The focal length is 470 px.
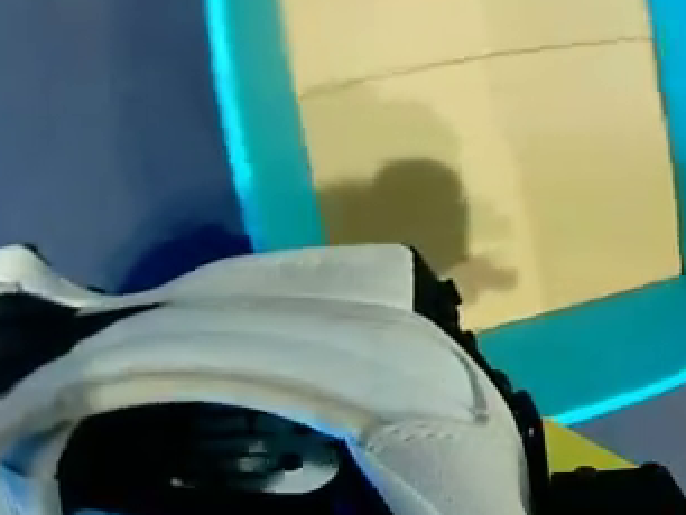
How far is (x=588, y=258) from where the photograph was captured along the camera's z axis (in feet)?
1.110

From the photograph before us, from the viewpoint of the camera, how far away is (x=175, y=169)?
0.364m

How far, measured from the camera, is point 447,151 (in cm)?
33.2

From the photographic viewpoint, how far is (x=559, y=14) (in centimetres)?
29.4

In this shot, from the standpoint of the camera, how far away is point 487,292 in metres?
0.355

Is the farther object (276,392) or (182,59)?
(182,59)

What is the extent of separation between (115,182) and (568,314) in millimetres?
394

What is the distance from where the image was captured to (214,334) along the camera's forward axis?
3.87 inches

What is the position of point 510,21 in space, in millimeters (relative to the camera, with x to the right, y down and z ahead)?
(112, -176, 301)

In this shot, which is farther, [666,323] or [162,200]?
[162,200]

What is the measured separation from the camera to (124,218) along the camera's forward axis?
14.94 inches

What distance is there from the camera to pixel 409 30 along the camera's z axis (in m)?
0.314

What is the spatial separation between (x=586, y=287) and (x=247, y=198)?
276 millimetres

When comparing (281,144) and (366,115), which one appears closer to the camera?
(281,144)

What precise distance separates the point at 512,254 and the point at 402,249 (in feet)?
0.774

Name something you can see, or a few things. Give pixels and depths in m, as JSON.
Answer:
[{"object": "gripped shoe", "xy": [214, 370], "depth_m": 0.091}]

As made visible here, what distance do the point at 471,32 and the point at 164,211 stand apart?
27.7 cm

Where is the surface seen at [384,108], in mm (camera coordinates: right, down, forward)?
(26, -107, 330)
